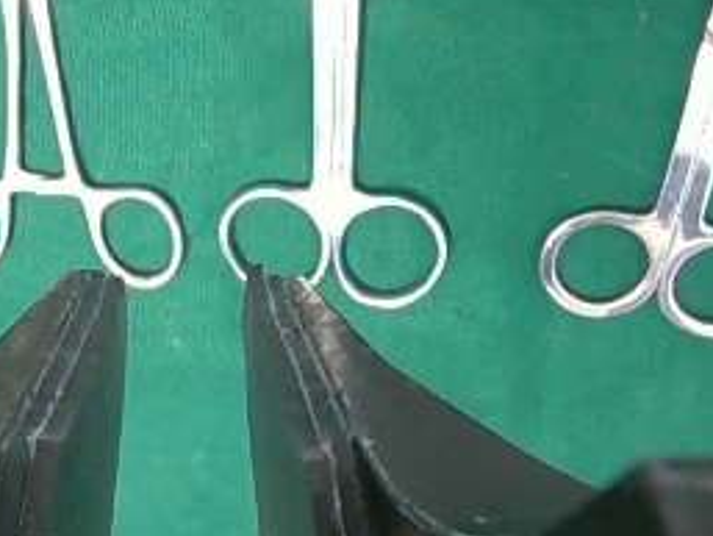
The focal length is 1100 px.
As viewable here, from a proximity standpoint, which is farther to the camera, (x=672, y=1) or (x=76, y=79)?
(x=76, y=79)

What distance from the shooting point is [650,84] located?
24.0 cm

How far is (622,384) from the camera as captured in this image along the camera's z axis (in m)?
0.282

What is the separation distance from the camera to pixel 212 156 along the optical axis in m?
0.258

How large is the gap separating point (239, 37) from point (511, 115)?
0.062 meters

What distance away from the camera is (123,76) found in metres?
0.249

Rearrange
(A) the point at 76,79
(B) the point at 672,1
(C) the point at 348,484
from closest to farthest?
(C) the point at 348,484 → (B) the point at 672,1 → (A) the point at 76,79

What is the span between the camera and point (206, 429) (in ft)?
0.998

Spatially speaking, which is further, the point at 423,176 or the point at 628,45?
the point at 423,176

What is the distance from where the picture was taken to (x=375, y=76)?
24.4 centimetres

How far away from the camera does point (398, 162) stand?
25.5cm

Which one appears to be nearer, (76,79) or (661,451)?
(76,79)

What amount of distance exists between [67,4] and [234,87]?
0.043 metres

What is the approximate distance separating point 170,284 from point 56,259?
3.1 centimetres

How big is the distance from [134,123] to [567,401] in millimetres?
127

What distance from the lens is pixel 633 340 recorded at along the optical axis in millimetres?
275

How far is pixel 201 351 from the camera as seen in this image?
0.951ft

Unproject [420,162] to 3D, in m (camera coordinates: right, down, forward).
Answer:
(0.014, -0.025, 0.254)

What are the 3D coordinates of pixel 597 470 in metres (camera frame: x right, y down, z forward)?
(0.060, 0.050, 0.297)

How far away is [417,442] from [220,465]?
23.0cm

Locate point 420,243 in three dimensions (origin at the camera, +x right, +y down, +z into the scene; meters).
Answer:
(0.014, -0.006, 0.266)

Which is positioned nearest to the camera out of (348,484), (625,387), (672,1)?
(348,484)
